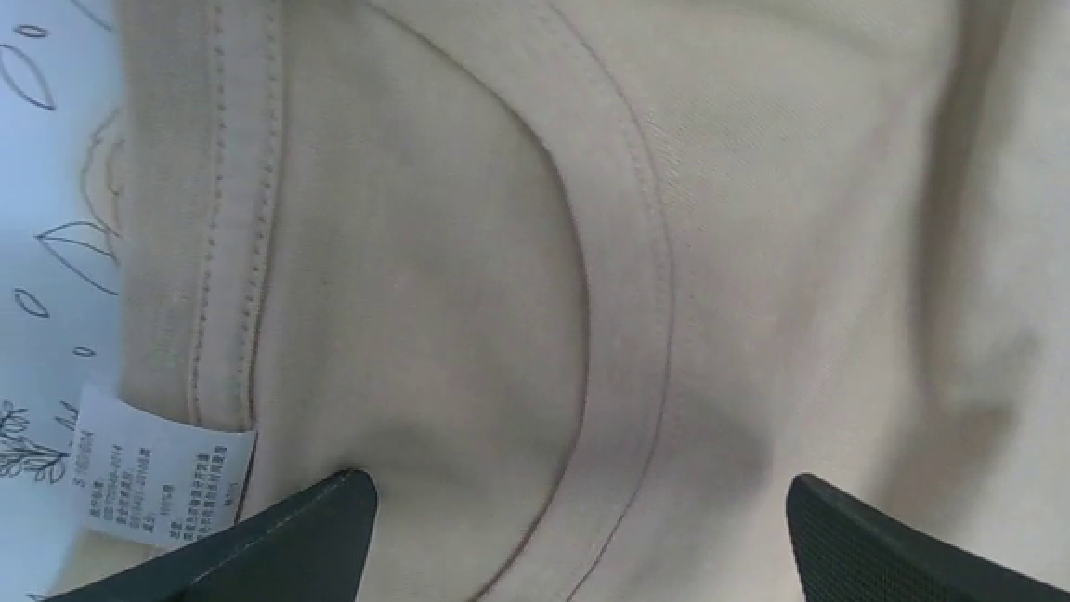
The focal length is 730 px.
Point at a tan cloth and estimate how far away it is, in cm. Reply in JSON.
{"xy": [587, 246], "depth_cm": 13.9}
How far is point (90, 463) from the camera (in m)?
0.136
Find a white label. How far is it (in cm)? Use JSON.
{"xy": [155, 480], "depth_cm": 13.7}
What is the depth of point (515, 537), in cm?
16.2
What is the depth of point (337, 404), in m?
0.141
